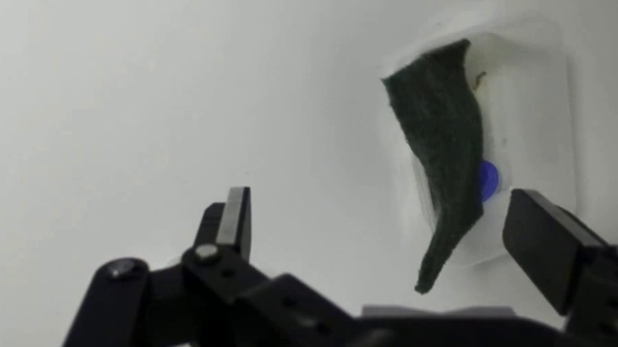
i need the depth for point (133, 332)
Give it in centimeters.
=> 9.2 centimeters.
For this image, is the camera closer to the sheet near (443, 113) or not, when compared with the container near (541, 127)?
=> Yes.
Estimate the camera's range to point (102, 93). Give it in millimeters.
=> 321 millimeters.
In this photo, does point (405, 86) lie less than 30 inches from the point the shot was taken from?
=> Yes.
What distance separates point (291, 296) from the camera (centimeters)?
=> 9.7 centimeters.
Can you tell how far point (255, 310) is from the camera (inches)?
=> 3.7 inches.
